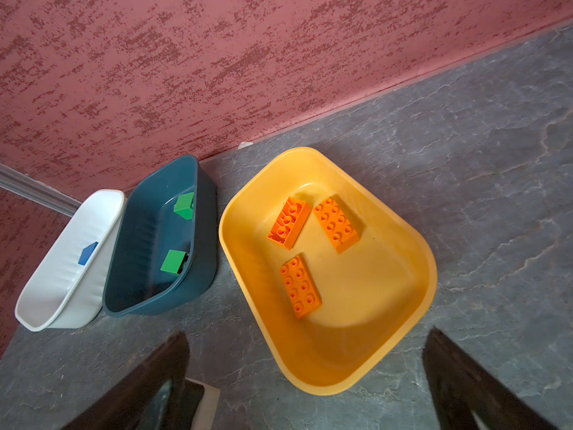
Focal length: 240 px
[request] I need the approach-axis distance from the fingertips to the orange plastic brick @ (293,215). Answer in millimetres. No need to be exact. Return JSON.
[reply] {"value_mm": 229}
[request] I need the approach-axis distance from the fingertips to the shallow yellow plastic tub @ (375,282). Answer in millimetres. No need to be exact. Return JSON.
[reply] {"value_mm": 141}
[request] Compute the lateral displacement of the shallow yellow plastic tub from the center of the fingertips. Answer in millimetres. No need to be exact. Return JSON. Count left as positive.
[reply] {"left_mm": -82}
